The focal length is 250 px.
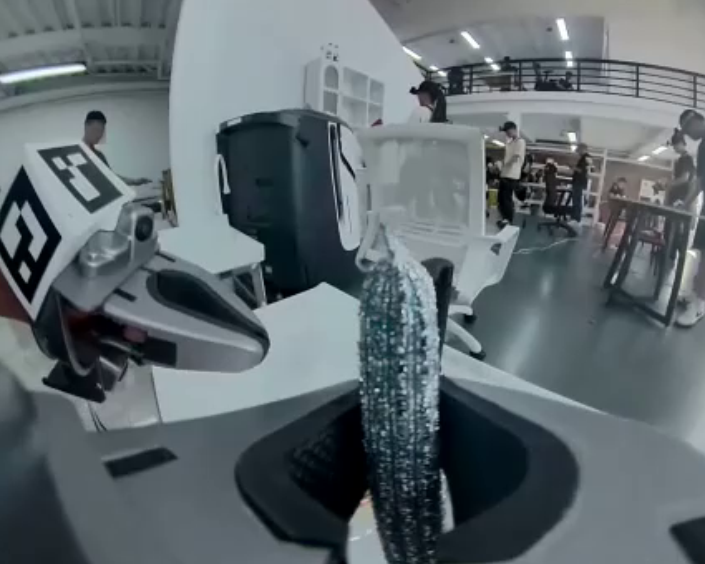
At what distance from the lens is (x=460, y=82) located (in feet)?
14.128

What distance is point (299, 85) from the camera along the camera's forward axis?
2050 millimetres

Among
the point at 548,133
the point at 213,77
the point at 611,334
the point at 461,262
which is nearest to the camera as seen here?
the point at 461,262

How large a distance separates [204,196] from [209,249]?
2.096 ft

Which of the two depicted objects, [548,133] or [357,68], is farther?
[548,133]

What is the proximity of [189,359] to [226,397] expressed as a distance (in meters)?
0.298

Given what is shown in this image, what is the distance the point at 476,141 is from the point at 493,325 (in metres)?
1.083

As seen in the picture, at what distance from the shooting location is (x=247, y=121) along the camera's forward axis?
105.1 centimetres

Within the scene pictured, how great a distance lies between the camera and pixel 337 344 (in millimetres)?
460

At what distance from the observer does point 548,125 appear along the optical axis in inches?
134.68

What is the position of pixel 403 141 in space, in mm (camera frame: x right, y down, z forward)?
(140, -419, 659)

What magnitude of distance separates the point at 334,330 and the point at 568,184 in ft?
15.735

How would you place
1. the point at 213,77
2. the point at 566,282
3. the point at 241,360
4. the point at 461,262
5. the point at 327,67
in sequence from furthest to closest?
the point at 327,67
the point at 566,282
the point at 213,77
the point at 461,262
the point at 241,360

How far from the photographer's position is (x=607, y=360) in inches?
31.83

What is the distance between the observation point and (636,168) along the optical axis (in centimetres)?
243.1

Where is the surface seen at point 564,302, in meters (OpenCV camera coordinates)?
(1.446, 0.185, 1.327)

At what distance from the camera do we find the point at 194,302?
7.50 inches

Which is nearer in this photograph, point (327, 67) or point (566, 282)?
point (566, 282)

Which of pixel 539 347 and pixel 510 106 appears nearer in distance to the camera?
pixel 539 347

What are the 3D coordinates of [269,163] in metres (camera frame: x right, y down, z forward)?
(-0.422, -0.560, 1.135)

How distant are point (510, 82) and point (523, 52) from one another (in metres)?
0.794

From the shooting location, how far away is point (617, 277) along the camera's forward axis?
1.122 m

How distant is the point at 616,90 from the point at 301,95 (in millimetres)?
5441
